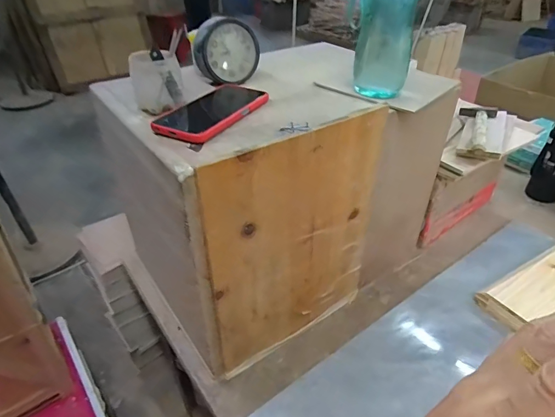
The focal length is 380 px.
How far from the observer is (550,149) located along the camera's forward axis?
87.7cm

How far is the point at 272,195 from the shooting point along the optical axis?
1.459 ft

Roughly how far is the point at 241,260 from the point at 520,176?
0.95m

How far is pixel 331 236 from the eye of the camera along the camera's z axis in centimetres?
56.9

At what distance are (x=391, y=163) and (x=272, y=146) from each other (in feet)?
0.79

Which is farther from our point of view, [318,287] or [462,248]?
[462,248]

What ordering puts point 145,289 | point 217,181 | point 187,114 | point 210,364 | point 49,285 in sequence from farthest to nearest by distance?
point 49,285 > point 145,289 > point 210,364 > point 187,114 > point 217,181

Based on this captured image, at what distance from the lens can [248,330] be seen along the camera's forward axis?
55.5 centimetres

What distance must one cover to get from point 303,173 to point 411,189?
284 mm

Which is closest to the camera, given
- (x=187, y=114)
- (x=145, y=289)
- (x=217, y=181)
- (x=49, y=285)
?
(x=217, y=181)

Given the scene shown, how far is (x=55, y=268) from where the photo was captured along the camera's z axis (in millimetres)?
1627

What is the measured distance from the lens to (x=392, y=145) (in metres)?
0.55

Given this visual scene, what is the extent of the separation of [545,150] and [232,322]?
0.85 meters

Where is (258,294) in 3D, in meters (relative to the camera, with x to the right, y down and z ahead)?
(-0.027, 0.122, 0.530)

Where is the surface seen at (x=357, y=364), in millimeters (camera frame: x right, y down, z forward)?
(123, 238, 569)

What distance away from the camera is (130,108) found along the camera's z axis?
508 mm

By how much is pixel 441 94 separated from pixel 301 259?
32.0cm

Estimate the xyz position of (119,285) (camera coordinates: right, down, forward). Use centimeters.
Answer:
(-38.3, 18.7, 92.4)

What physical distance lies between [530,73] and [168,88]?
1.82 metres

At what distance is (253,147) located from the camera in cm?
40.1

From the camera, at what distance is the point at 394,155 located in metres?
0.57

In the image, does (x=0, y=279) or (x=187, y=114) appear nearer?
(x=187, y=114)
